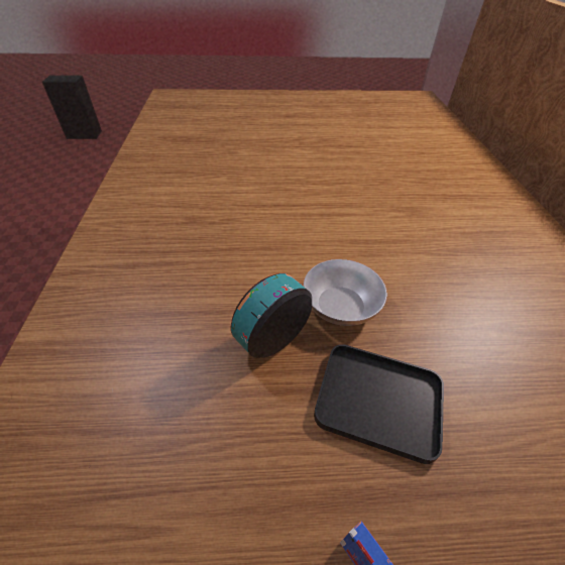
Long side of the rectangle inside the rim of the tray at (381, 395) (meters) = 0.11
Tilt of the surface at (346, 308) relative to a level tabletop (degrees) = 0
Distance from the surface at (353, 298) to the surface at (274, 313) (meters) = 0.14
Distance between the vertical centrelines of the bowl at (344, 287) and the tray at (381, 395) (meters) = 0.12
